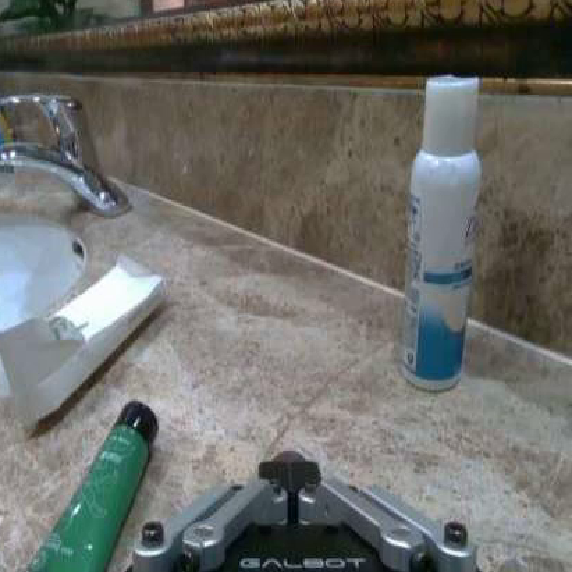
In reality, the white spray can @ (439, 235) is 35 mm wide.
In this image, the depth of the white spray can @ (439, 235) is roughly 256 mm.
